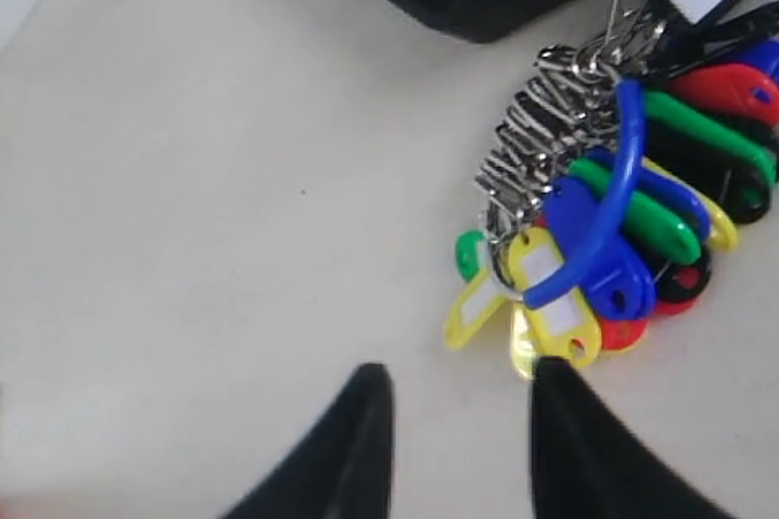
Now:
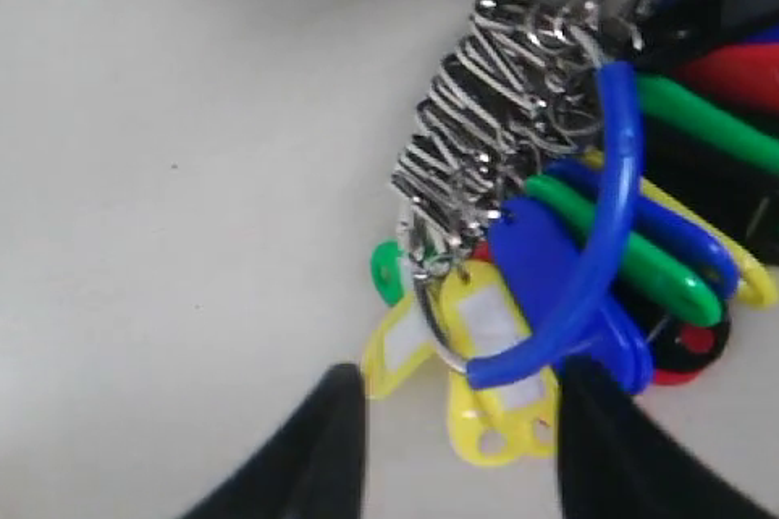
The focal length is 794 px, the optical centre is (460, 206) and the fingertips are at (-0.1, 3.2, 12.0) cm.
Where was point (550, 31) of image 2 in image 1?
[589, 69]
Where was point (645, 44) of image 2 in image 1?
[649, 71]
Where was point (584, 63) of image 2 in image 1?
[611, 90]
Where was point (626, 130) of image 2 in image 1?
[633, 121]
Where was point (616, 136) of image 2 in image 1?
[627, 125]
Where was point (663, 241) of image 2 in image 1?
[660, 198]
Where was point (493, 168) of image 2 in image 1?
[549, 164]
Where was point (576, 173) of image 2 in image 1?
[602, 156]
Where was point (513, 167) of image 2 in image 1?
[562, 164]
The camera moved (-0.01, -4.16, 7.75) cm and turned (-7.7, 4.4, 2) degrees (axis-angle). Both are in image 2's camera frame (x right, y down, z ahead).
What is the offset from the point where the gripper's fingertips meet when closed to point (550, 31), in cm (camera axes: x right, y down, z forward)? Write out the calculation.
In image 1: (589, 69)
Lens distortion: small
Without the rotation = (589, 69) rotated by (7.7, -4.4, -2) degrees = (523, -46)
Shift in y = -46 - 31 = -77 px
Pixels from centre = -46 - 206 = -252 px
Depth = (focal length * move down - pixels from centre * move ahead) / shift = (794 * (-4.16) - (-252) * 7.75) / (-77) = (-3303.04 - (-1953)) / (-77) = -1350.04 / (-77) = 17.5 cm
Right of the camera = (x - centre x) * depth / focal length = (550 - 460) * 17.5 / 794 = 2.0 cm
Down from the camera = (y - centre y) * depth / focal length = (31 - 206) * 17.5 / 794 = -3.9 cm
From the fingertips = (right, down, depth) - fingertips = (2.0, -3.9, 17.5) - (-0.1, 3.2, 12.0) = (2.1, -7.1, 5.5) cm
Is that point where the fingertips would close? no
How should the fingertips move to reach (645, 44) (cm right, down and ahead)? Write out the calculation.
In image 1: (649, 71)
Lens distortion: small
Without the rotation = (649, 71) rotated by (7.7, -4.4, -2) degrees = (584, -45)
Shift in y = -45 - 44 = -89 px
Pixels from centre = -45 - 206 = -251 px
Depth = (focal length * move down - pixels from centre * move ahead) / shift = (794 * (-4.16) - (-251) * 7.75) / (-89) = (-3303.04 - (-1945.25)) / (-89) = -1357.79 / (-89) = 15.3 cm
Right of the camera = (x - centre x) * depth / focal length = (645 - 460) * 15.3 / 794 = 3.6 cm
Down from the camera = (y - centre y) * depth / focal length = (44 - 206) * 15.3 / 794 = -3.1 cm
From the fingertips = (right, down, depth) - fingertips = (3.6, -3.1, 15.3) - (-0.1, 3.2, 12.0) = (3.7, -6.3, 3.3) cm
Is that point where the fingertips would close? no
